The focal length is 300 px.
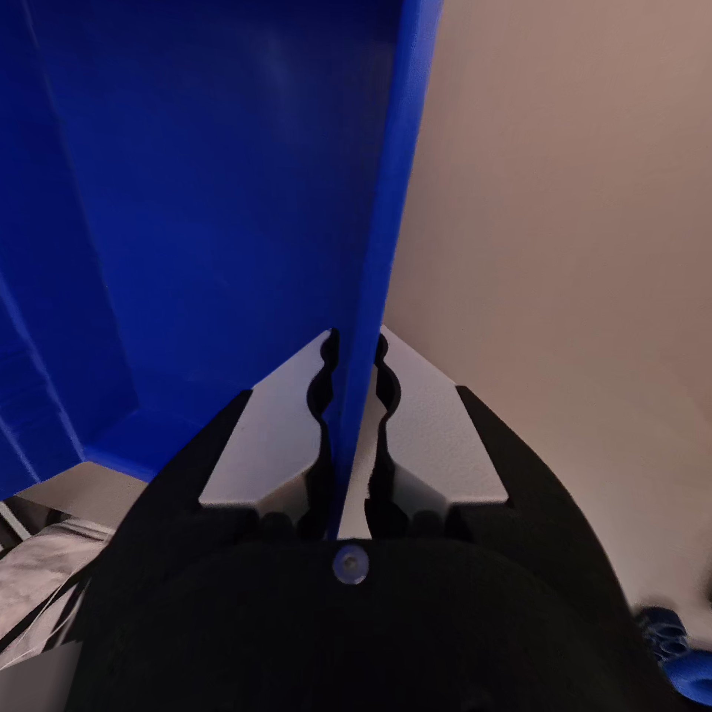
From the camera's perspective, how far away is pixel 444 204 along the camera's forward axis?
134 mm

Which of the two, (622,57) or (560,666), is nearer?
(560,666)

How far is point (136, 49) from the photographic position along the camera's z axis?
0.123m

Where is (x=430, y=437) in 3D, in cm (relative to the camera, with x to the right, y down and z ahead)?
(2.0, 2.1, 7.8)

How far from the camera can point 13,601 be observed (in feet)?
1.304

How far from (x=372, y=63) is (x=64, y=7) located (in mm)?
131

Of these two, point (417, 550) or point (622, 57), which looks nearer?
point (417, 550)

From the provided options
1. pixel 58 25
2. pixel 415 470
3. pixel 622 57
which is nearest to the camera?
pixel 415 470

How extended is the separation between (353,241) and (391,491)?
0.111 meters

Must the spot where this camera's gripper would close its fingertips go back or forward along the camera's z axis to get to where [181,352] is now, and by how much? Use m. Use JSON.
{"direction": "forward", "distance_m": 0.044}

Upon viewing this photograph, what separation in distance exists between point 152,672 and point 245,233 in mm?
153

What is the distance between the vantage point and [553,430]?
0.173m

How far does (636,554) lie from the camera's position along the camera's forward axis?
200mm

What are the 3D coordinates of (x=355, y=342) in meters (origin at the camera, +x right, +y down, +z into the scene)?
(0.000, -0.004, 0.094)

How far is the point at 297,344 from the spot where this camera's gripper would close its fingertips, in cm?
4.0

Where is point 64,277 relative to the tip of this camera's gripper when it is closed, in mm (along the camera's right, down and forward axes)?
(-159, -30, 11)

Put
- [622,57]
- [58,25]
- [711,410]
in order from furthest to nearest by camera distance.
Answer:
[711,410], [58,25], [622,57]

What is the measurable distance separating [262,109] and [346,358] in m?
0.117

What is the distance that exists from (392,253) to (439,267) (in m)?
0.086

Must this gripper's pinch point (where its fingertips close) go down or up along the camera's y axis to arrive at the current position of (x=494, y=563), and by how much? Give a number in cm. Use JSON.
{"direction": "down", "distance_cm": 4.8}

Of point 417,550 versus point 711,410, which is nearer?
point 417,550

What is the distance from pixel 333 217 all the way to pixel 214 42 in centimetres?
7.7

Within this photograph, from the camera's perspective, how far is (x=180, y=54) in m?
0.121

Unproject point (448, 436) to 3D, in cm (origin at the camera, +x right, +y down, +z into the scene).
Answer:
(2.4, 2.1, 7.8)

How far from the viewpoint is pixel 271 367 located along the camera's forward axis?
18.7cm

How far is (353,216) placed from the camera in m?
0.136

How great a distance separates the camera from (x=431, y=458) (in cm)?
7.3
